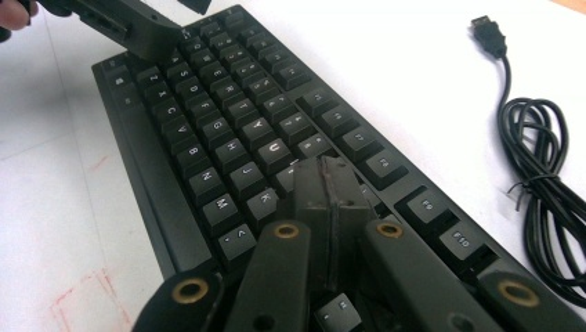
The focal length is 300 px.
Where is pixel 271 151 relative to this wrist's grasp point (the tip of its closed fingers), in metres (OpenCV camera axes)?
(-0.020, -0.014, 0.045)

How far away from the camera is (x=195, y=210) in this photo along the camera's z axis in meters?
0.148

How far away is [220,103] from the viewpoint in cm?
18.5

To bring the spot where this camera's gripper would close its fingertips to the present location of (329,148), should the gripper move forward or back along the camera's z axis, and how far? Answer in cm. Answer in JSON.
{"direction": "forward", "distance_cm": 4.3}

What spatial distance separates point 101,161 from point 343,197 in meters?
0.172

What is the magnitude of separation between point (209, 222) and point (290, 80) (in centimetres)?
9.9

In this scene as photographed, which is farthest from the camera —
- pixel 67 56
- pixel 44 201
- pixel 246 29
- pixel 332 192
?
pixel 67 56

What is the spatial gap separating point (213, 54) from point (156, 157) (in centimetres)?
9.4

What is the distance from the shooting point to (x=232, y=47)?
213mm

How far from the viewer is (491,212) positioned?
15.4 cm

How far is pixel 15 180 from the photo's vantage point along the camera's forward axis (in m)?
0.184

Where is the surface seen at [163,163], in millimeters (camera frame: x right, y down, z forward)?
(-69, -1, 162)

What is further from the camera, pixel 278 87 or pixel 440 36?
pixel 440 36

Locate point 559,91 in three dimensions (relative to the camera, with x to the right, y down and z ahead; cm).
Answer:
(17.8, -4.9, 19.9)

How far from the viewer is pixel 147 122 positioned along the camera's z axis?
0.181 meters

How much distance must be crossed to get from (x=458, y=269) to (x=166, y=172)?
0.471 ft

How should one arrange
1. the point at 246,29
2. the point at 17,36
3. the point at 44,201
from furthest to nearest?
the point at 17,36 > the point at 246,29 > the point at 44,201

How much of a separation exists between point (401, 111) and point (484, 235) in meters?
0.097

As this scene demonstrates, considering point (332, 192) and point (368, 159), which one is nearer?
point (332, 192)

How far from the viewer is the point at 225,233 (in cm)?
13.7

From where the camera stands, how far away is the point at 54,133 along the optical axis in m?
0.205

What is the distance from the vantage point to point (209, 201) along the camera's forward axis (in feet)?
0.480

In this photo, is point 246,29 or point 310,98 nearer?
point 310,98

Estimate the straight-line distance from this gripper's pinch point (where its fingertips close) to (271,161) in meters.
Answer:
0.046

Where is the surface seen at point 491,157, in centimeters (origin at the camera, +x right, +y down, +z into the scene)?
(11.5, -0.5, 17.3)

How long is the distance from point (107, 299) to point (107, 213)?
0.156 ft

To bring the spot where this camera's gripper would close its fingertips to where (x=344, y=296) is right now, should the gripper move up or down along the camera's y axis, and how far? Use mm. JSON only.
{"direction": "down", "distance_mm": 44}
